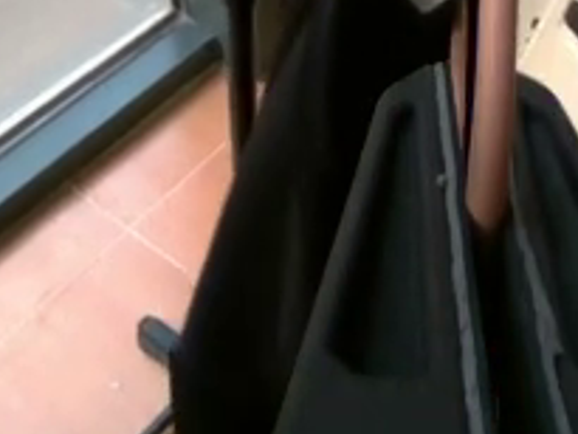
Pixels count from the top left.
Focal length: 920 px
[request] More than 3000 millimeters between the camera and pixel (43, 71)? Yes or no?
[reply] no
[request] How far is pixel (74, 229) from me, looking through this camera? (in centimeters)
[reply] approx. 138.6 centimeters
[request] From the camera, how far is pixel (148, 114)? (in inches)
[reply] approx. 59.8 inches
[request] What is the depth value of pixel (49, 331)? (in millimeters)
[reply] approx. 1290 millimeters
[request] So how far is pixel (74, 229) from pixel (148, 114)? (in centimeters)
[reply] approx. 24.2 centimeters
